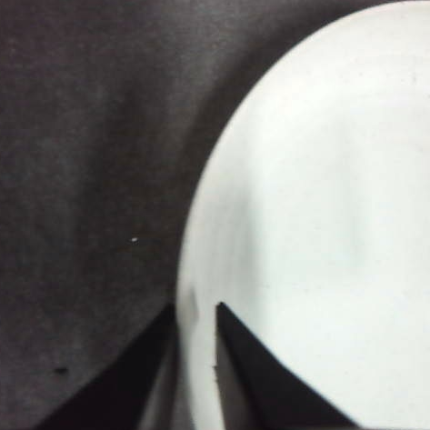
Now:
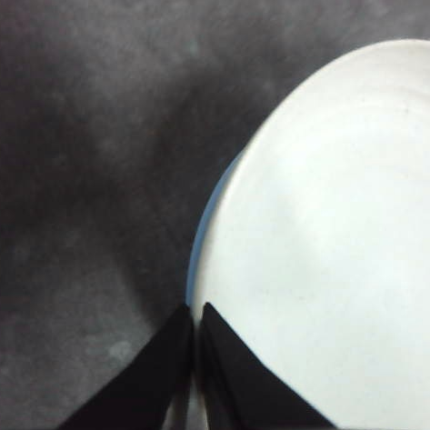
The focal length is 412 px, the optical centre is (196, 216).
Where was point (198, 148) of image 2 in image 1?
out of view
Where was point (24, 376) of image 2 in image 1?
out of view
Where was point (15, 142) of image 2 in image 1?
out of view
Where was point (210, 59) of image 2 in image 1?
out of view
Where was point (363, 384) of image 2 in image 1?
out of view
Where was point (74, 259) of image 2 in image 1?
out of view
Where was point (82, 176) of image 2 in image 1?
out of view
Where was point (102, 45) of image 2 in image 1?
out of view
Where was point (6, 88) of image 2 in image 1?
out of view
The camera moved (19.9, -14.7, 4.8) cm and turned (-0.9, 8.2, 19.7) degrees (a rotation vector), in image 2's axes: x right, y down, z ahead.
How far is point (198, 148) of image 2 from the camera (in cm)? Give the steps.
Match in image 1: out of view, so can't triangulate
Depth by eye ≈ 20.6 cm
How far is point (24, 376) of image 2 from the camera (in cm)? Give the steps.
Match in image 1: out of view, so can't triangulate
Depth by eye ≈ 16.4 cm
